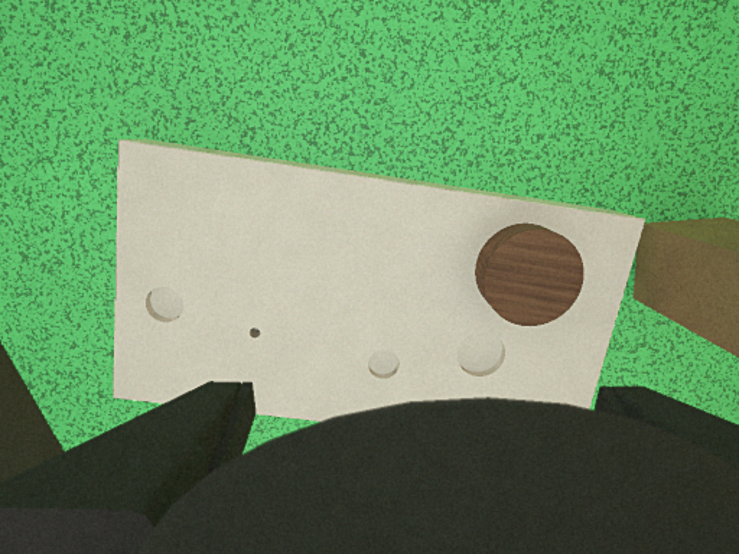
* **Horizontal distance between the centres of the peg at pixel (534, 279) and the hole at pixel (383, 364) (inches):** 2.6
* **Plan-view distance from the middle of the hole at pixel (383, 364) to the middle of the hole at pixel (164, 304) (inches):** 3.5
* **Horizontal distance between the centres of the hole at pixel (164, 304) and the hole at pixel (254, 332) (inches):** 1.4
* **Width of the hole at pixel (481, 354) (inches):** 0.8
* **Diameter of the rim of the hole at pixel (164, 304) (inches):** 0.6
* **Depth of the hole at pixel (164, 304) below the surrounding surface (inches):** 0.2
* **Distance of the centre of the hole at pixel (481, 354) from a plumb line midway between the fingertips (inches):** 1.9
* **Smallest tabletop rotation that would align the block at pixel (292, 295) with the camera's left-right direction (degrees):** 9
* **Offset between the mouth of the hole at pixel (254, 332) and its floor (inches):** 0.3
